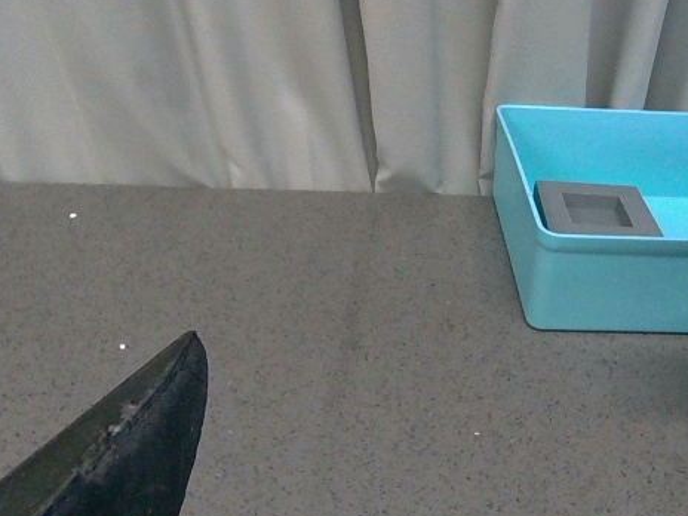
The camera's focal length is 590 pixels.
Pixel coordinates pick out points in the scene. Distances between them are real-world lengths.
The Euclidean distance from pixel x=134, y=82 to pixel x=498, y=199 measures 391 mm.
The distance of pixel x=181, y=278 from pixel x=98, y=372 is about 120 mm.
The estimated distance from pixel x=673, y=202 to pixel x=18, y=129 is 731 mm.
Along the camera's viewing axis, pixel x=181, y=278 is 552 mm out.
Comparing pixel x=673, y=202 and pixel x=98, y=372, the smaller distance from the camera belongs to pixel x=98, y=372.
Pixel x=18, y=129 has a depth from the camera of 659 mm.
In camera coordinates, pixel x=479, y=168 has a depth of 655 mm.
